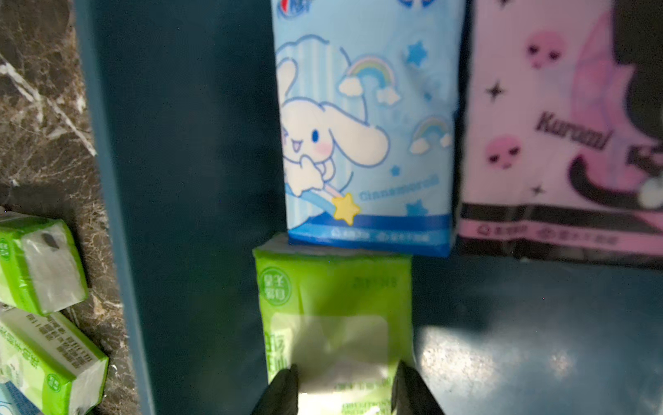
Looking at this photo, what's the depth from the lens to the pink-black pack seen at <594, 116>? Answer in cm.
Maybe 5.6 centimeters.
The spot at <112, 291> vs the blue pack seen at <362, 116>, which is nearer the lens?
It looks like the blue pack seen at <362, 116> is nearer.
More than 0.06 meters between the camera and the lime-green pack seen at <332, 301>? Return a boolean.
True
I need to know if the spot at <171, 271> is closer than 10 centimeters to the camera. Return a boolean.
True
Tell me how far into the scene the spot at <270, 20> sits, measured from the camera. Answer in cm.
Roughly 8.9 centimeters.
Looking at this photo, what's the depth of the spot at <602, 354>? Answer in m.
The depth is 0.087 meters.
